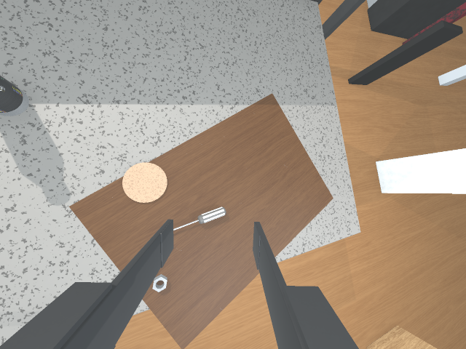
The screwdriver at <208, 216>: left or right of the hand? Reply in plain English. Answer: Should be left.
The point at <99, 203>: left or right of the hand? Reply in plain English. Answer: Should be left.
The coaster at <144, 182>: left or right of the hand? Reply in plain English. Answer: Should be left.
The nut at <161, 286>: left or right of the hand? Reply in plain English. Answer: Should be left.
The point at <6, 131>: left or right of the hand? Reply in plain English. Answer: Should be left.
The point at <201, 313>: left or right of the hand? Reply in plain English. Answer: Should be left.
